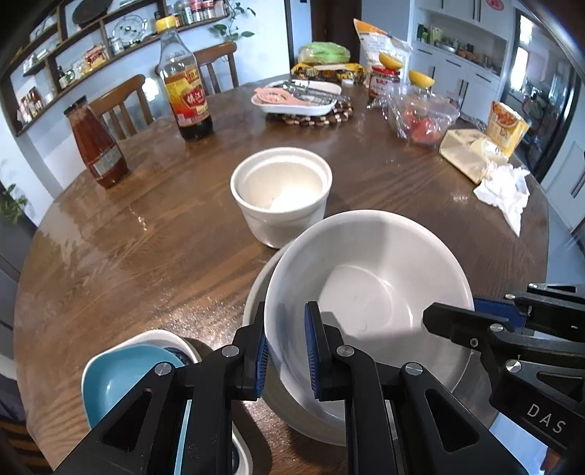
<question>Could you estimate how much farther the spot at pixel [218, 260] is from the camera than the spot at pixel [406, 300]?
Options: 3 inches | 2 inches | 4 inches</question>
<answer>3 inches</answer>
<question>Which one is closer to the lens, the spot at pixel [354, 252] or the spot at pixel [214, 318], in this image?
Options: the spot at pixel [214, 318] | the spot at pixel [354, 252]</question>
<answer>the spot at pixel [354, 252]</answer>
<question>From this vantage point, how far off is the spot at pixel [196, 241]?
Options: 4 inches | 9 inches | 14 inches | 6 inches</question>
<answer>9 inches</answer>
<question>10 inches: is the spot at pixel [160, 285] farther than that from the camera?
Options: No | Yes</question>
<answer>No</answer>
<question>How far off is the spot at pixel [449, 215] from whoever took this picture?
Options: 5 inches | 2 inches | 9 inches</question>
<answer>9 inches</answer>
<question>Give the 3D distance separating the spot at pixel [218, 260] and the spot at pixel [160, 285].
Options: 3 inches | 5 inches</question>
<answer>3 inches</answer>
